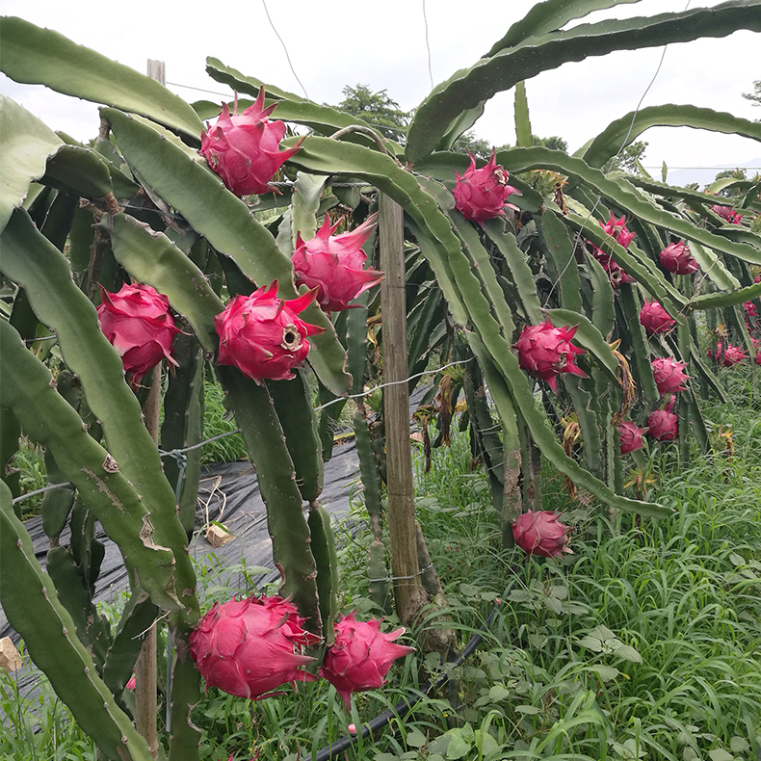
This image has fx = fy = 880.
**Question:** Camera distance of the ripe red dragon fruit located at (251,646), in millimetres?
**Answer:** 998 millimetres

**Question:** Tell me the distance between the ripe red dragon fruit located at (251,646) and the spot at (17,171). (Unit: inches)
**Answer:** 22.8 inches

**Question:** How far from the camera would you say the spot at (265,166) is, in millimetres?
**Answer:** 1117 millimetres

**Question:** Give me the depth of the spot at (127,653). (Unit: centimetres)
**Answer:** 106.7 centimetres

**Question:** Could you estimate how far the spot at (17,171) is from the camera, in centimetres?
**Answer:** 93.9 centimetres

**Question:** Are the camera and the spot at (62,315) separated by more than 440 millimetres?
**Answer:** Yes

